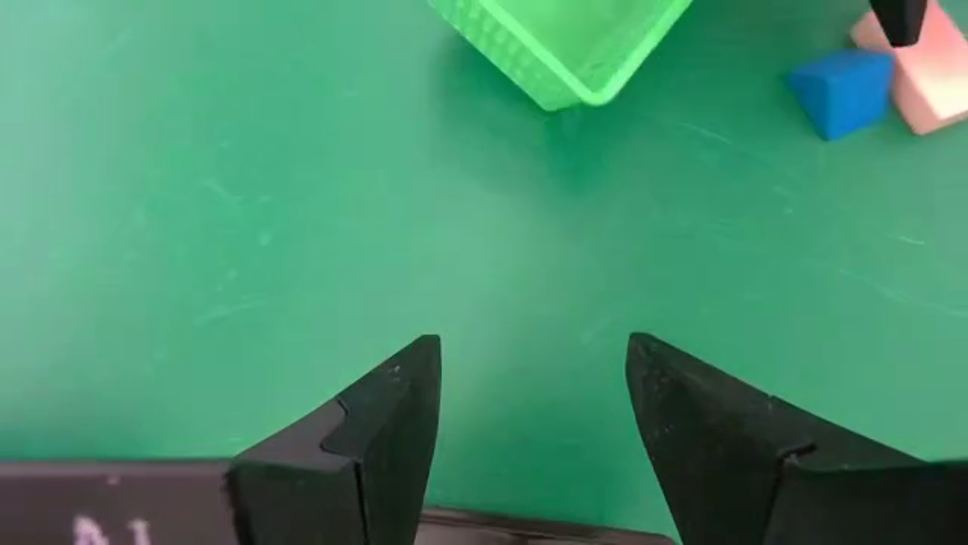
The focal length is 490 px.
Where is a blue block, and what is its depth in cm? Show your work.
Position in the image: (841, 84)
Opposite edges: (833, 53), (863, 126)
Size in the image = sqrt((863 - 833)^2 + (126 - 53)^2) = 79 px
Real size: about 3.5 cm
Depth = focal length * real size / size in the image = 490 * 3.5 / 79 = 21.7 cm
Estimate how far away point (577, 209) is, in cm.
22.0
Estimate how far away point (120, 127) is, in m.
0.246
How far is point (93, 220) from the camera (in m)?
0.233
